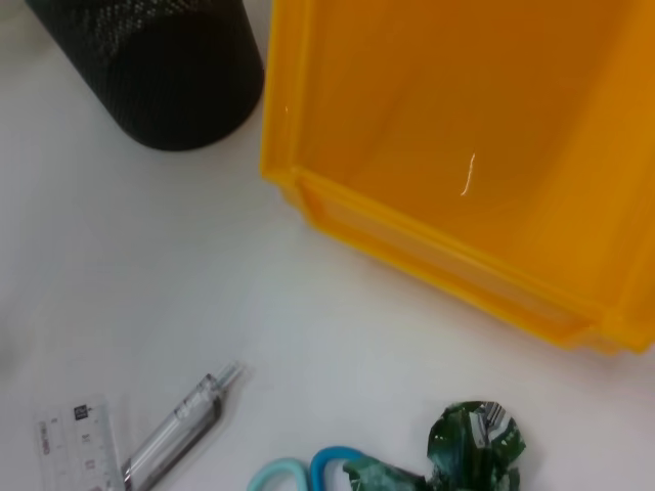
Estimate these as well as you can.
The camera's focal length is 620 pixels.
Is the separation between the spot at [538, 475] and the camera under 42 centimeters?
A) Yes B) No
A)
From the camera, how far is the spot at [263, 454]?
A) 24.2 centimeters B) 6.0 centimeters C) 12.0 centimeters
A)
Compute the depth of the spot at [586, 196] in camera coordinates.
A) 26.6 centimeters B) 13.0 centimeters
A)
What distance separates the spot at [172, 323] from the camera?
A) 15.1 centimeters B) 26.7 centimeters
B)
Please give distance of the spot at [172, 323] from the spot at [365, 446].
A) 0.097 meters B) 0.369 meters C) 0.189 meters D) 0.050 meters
A)
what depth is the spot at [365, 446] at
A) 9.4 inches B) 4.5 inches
A)
